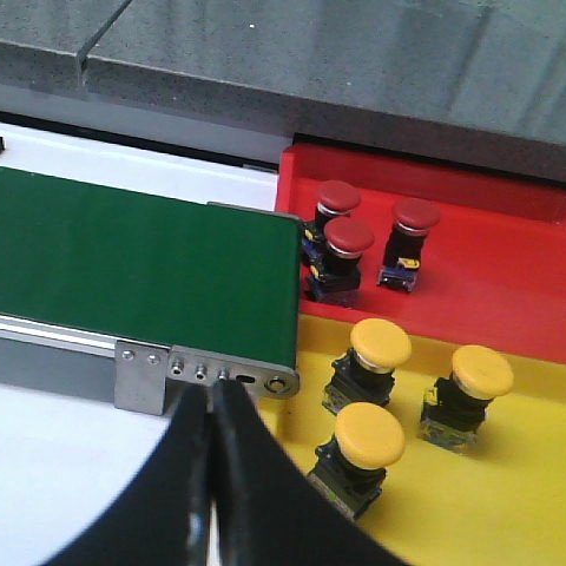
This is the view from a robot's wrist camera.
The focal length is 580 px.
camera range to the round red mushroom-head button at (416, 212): 18 inches
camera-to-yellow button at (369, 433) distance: 12 inches
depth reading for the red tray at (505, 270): 22 inches
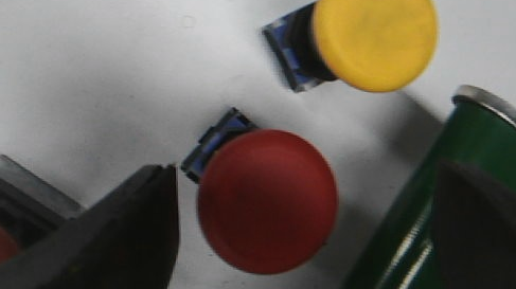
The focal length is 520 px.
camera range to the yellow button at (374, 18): 6 inches
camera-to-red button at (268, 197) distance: 6 inches
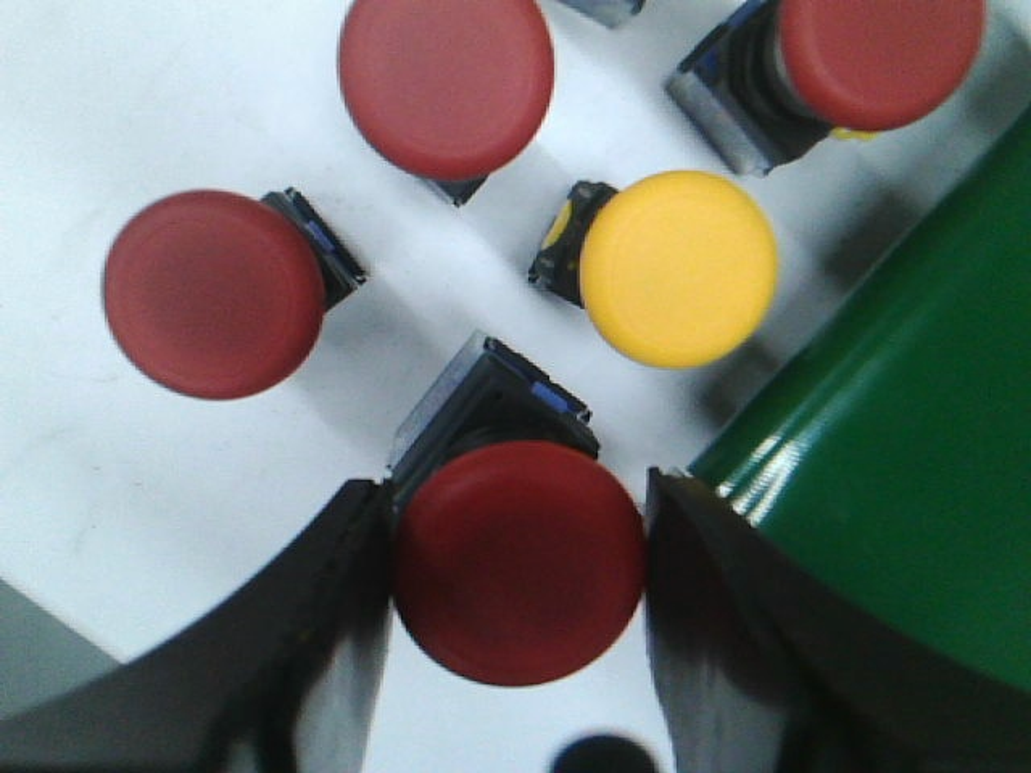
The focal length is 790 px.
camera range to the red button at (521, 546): 5 inches
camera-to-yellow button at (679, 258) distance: 6 inches
